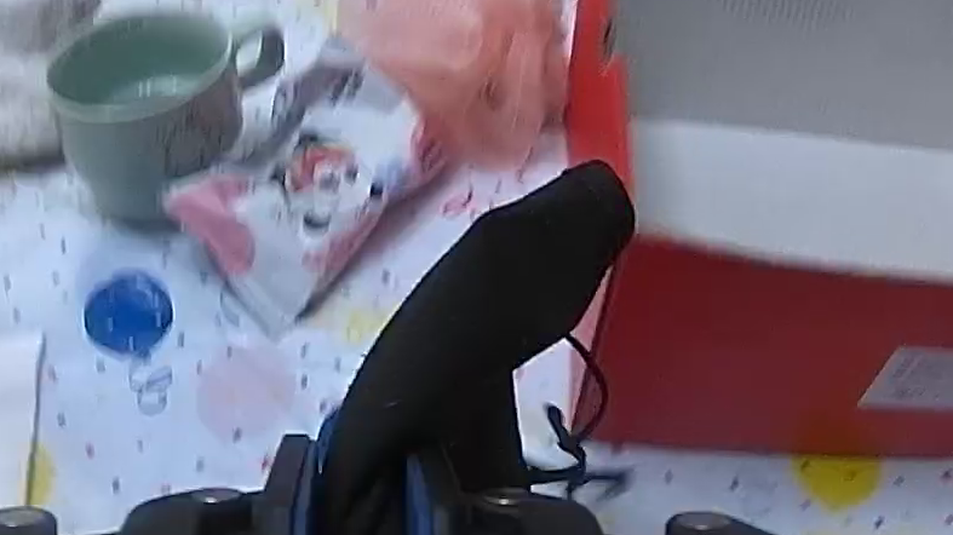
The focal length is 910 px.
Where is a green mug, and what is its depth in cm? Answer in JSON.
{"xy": [154, 111], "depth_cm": 34.8}
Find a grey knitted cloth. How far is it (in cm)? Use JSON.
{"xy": [9, 75], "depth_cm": 43.6}
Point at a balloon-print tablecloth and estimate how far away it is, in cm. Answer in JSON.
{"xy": [190, 390], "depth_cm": 33.6}
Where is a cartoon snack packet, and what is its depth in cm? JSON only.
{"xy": [323, 196], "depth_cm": 36.7}
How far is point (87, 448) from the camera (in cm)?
31.8
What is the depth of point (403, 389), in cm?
12.9
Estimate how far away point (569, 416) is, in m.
0.319
